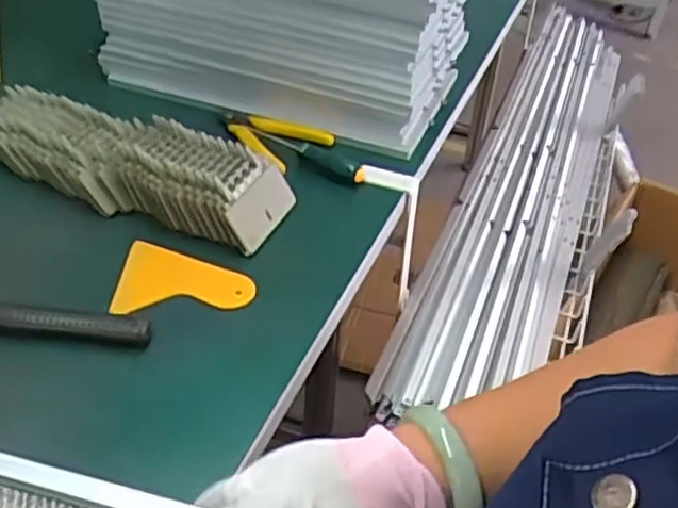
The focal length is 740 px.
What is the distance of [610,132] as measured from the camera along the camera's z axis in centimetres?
117.0

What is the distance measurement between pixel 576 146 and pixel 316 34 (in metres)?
0.560

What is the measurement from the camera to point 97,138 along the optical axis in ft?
2.068

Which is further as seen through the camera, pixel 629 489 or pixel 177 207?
pixel 177 207

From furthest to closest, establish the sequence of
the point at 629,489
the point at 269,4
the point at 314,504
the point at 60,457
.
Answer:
1. the point at 269,4
2. the point at 60,457
3. the point at 314,504
4. the point at 629,489

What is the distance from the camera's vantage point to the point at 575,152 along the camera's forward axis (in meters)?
1.082

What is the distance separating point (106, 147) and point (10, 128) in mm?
84

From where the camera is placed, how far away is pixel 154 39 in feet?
2.479

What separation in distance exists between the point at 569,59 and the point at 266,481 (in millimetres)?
1136

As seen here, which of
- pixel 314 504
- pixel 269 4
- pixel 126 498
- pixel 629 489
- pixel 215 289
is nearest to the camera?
pixel 629 489

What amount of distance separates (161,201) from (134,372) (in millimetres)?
151

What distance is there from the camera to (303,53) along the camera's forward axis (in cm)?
70.6

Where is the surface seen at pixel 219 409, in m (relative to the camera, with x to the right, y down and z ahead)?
(-0.082, 0.107, 0.509)

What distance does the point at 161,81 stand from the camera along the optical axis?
76.4cm

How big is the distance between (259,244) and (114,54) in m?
0.317

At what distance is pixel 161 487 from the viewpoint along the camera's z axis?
0.493m

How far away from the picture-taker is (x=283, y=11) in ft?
2.259

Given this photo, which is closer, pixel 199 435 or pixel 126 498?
pixel 126 498

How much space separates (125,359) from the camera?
50.0 centimetres

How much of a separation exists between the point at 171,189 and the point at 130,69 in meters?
0.245

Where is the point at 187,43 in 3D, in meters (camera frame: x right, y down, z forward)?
(-0.152, -0.213, 0.750)

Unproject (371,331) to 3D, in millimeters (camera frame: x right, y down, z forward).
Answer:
(70, 161, 1523)
